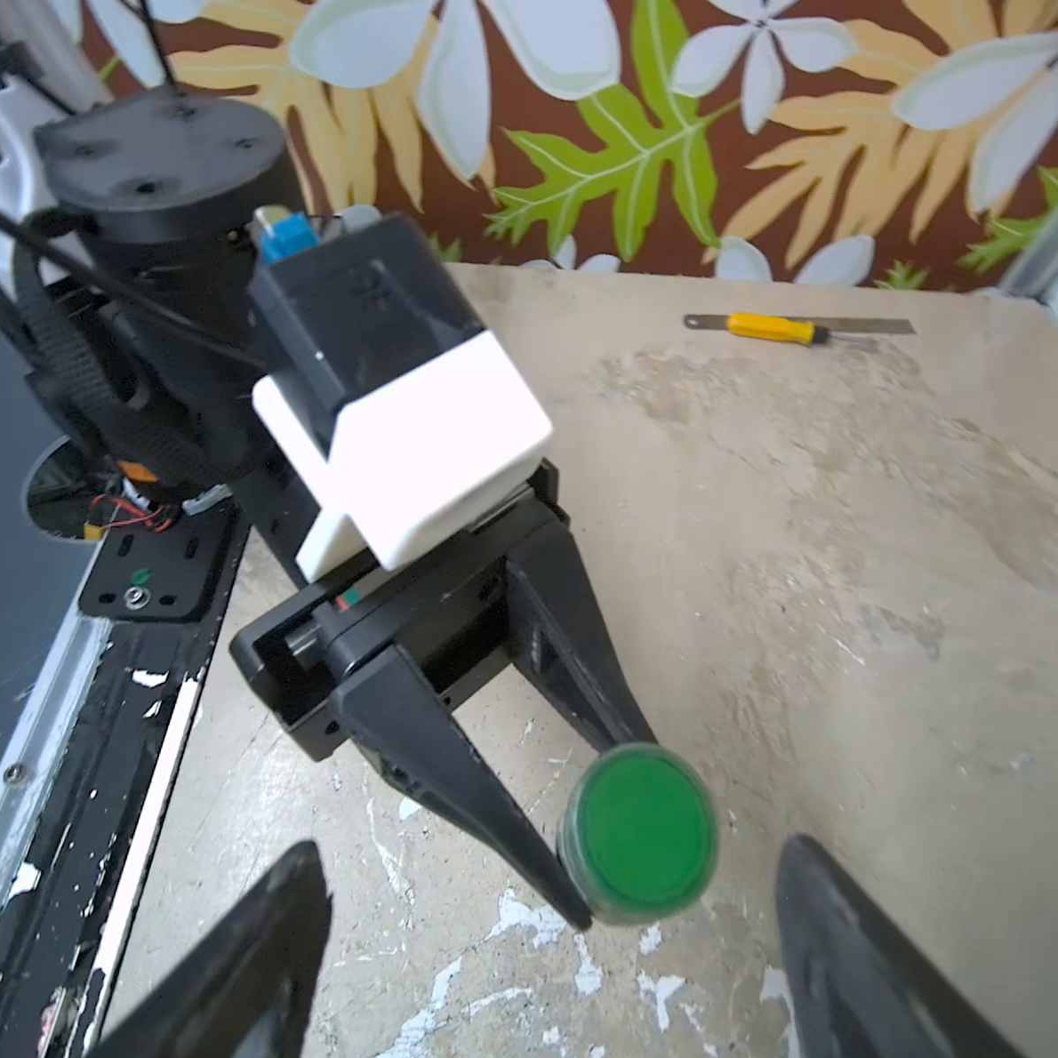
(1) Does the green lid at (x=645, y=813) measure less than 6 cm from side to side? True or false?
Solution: true
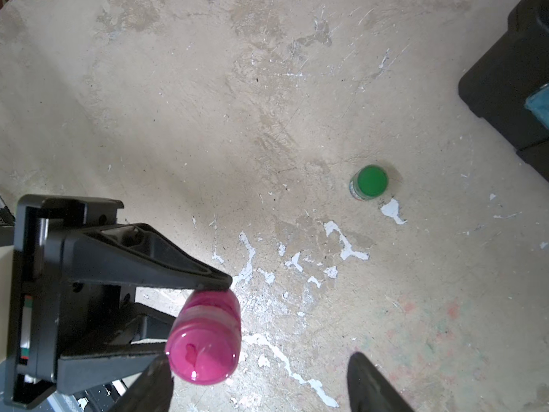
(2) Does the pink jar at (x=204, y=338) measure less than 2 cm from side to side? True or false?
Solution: false
